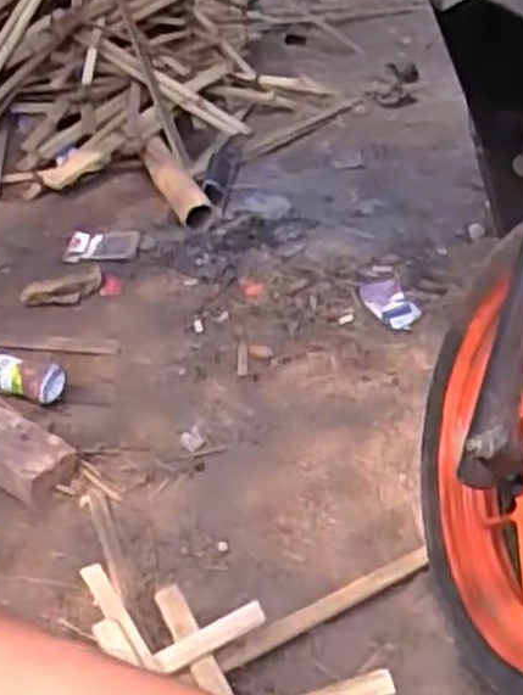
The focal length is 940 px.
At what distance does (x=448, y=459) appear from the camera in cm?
105.8

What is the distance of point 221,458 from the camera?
1.239m

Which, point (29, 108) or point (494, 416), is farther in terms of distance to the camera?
point (29, 108)

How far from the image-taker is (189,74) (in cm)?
217.2

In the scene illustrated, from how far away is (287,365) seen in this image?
1.365 meters

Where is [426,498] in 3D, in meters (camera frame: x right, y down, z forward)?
(0.181, 0.166, 1.070)

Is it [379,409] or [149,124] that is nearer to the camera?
[379,409]

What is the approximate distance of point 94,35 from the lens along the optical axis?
7.095 feet

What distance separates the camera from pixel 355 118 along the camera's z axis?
2.127 m

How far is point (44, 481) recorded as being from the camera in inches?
46.40

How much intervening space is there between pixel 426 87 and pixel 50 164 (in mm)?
919

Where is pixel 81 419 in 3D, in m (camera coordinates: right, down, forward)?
(-0.254, 0.101, 1.321)

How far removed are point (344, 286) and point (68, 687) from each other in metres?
1.250

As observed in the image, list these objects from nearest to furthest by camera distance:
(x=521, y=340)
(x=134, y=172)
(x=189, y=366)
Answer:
1. (x=521, y=340)
2. (x=189, y=366)
3. (x=134, y=172)

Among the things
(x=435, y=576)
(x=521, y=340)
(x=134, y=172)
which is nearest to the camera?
(x=521, y=340)

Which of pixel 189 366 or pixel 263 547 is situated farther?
pixel 189 366

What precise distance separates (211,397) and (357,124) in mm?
989

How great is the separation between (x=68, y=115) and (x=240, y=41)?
659 millimetres

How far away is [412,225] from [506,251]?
2.159ft

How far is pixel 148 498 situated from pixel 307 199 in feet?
2.653

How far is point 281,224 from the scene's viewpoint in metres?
1.686

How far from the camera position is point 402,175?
187.9cm

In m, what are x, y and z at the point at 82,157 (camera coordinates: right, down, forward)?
(-0.387, -0.411, 2.000)
